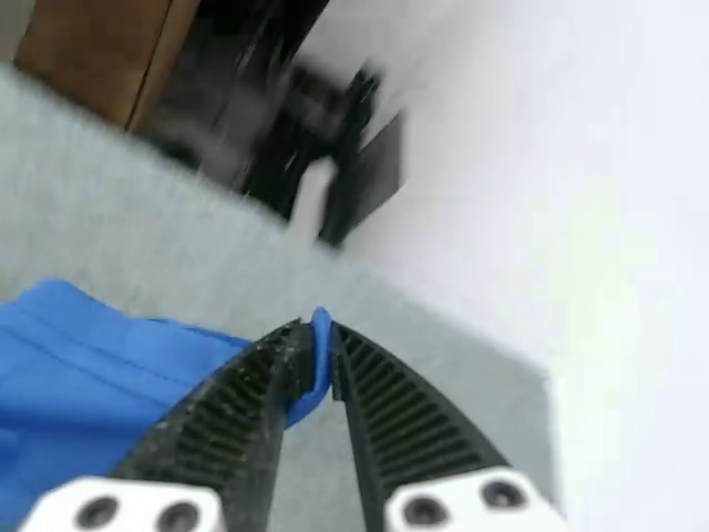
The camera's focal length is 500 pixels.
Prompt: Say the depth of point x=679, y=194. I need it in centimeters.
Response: 49.5 cm

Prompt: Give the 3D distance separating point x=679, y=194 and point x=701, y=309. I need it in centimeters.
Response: 12.4 cm

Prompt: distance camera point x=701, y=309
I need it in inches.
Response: 17.1 in

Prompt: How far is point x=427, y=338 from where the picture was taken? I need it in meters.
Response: 0.500 m

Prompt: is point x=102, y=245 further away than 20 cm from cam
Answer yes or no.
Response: yes

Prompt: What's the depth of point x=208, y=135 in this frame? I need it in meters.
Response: 1.385 m

